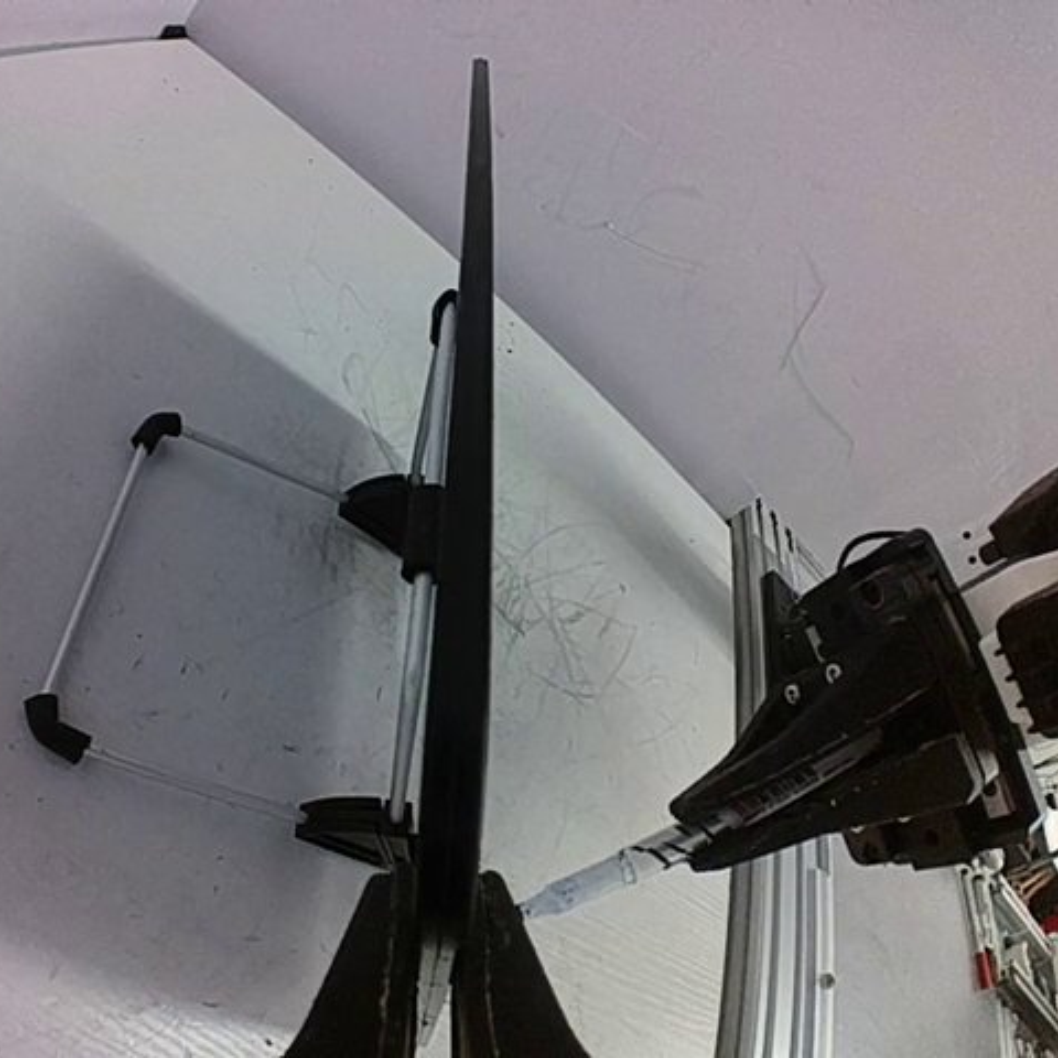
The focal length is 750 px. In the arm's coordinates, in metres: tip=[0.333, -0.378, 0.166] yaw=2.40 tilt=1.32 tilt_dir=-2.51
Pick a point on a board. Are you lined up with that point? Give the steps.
Board: pixel (470, 397)
Spot straight below the gripper: (125, 992)
Gap right in the picture ~ -0.025 m, after correcting for the viewing angle (in raw pixels, the point is right of the landing spot)
Gap up in the picture ~ 0.051 m
Picture right, in the arm's axes = (cos(yaw), sin(yaw)) = (cos(2.40), sin(2.40)) = (-0.737, 0.675)
Picture up, in the arm's axes = (-sin(yaw), cos(yaw)) = (-0.675, -0.737)
Move = gap right * picture right + gap up * picture up = -0.025 * (-0.737, 0.675) + 0.051 * (-0.675, -0.737) = (-0.016, -0.054) m
Goal = tip + move = (0.333, -0.378) + (-0.016, -0.054) = (0.317, -0.432) m
Length of the move = sqrt((-0.016)**2 + (-0.054)**2) = 0.056 m
Lined up (within 0.02 m)? 0.056 >= 0.02, so no
